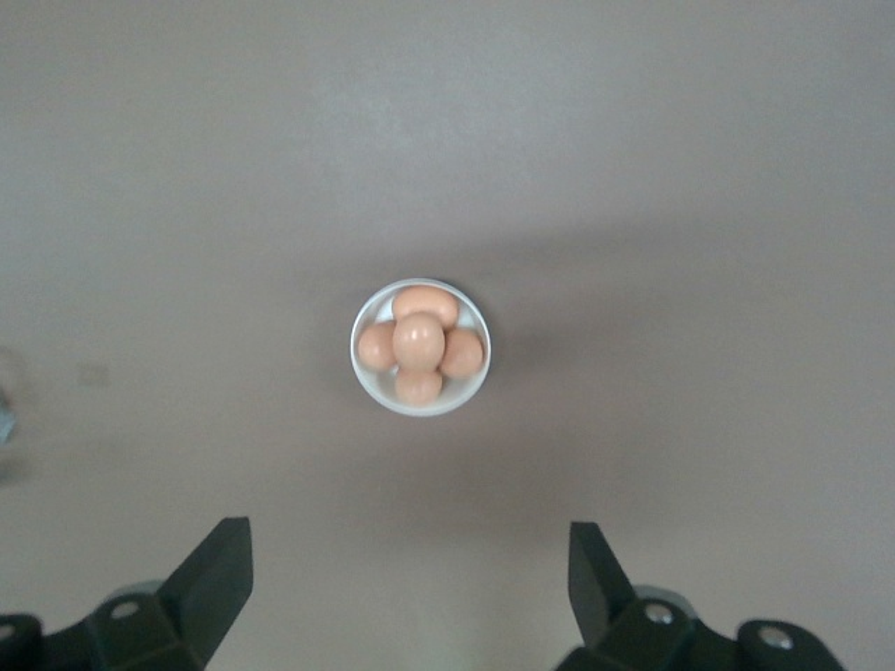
- Work out how far the gripper fingertips are from the orange-brown egg located at (464, 355).
- 29.8 cm away.
- Along the tool's pointing axis, how far past the tip is the white bowl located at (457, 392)?
- 31.3 cm along the approach axis.
- Where does the white bowl sit laterally compared with the fingertips?
- About 2.0 cm to the right, I think.
